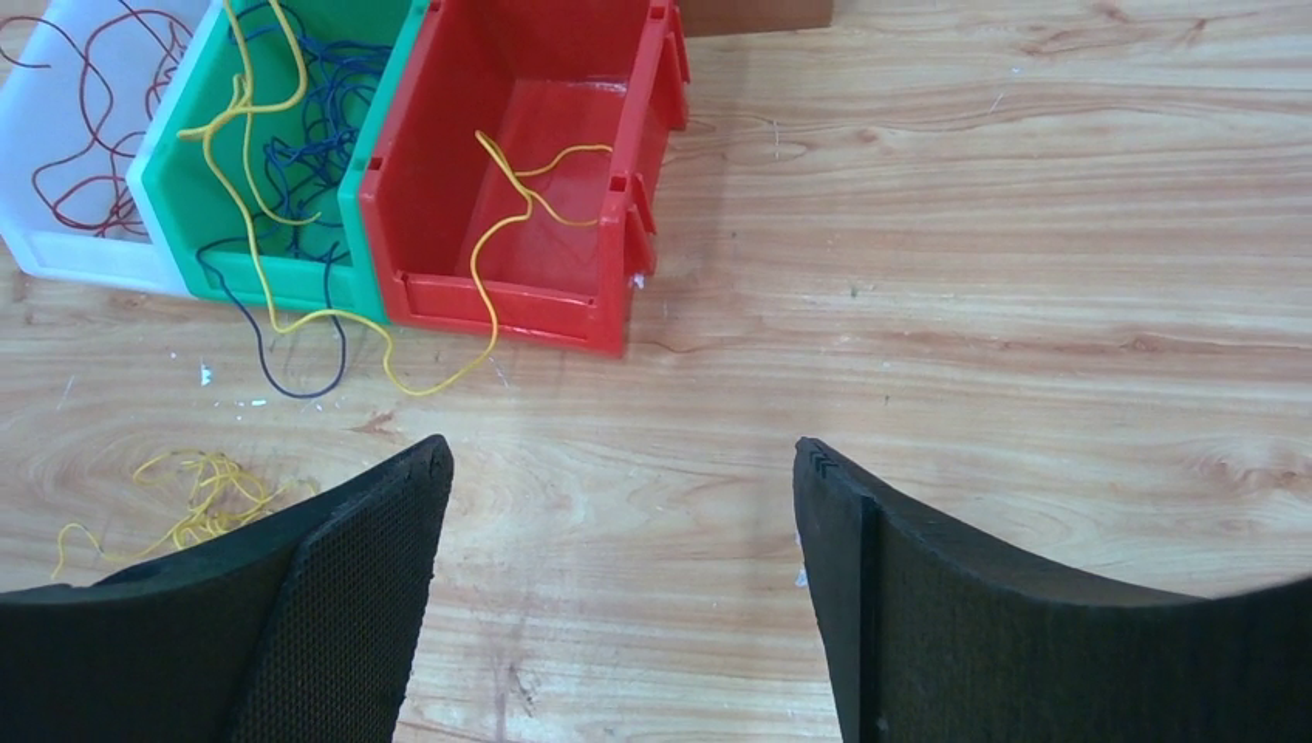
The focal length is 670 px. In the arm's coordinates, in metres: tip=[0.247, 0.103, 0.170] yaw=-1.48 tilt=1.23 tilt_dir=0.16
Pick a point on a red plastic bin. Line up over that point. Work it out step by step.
Red plastic bin: at (548, 73)
Spot straight below the gripper: (702, 534)
Error right in the picture ≈ -0.082 m
Error up in the picture ≈ 0.258 m
Picture right, in the arm's axes = (cos(yaw), sin(yaw)) = (cos(-1.48), sin(-1.48)) = (0.091, -0.996)
Picture up, in the arm's axes = (-sin(yaw), cos(yaw)) = (0.996, 0.091)
Move = error right × picture right + error up × picture up = -0.082 × (0.091, -0.996) + 0.258 × (0.996, 0.091) = (0.250, 0.105) m
Goal = tip + move = (0.247, 0.103) + (0.250, 0.105) = (0.497, 0.208) m
Length of the move = √(0.250² + 0.105²) = 0.271 m
Lined up before the move (within 0.02 m)? 0.271 ≥ 0.02, so no
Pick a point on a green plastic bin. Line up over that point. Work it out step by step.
Green plastic bin: at (198, 212)
Spot straight below the gripper: (702, 534)
Error right in the picture ≈ -0.249 m
Error up in the picture ≈ 0.157 m
Picture right, in the arm's axes = (cos(yaw), sin(yaw)) = (cos(-1.48), sin(-1.48)) = (0.091, -0.996)
Picture up, in the arm's axes = (-sin(yaw), cos(yaw)) = (0.996, 0.091)
Move = error right × picture right + error up × picture up = -0.249 × (0.091, -0.996) + 0.157 × (0.996, 0.091) = (0.134, 0.262) m
Goal = tip + move = (0.247, 0.103) + (0.134, 0.262) = (0.381, 0.365) m
Length of the move = √(0.134² + 0.262²) = 0.294 m
Lined up before the move (within 0.02 m)? 0.294 ≥ 0.02, so no
